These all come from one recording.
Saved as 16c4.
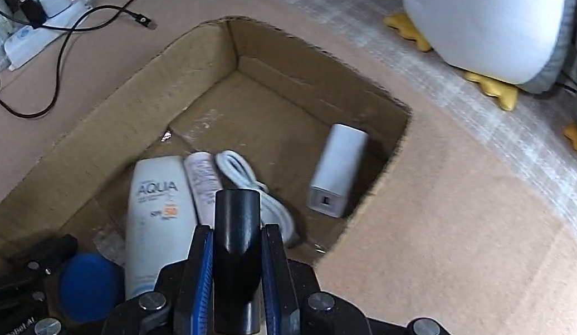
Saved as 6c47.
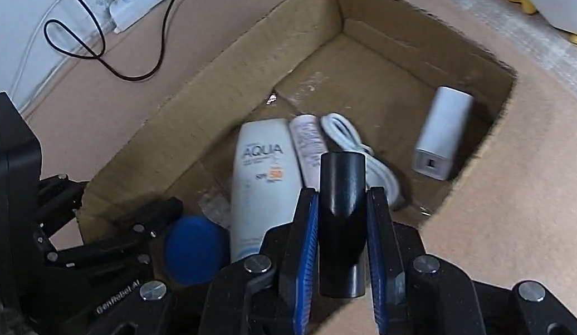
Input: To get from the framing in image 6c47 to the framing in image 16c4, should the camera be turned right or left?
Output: Right.
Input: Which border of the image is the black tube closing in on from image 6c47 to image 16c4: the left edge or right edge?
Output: Left edge.
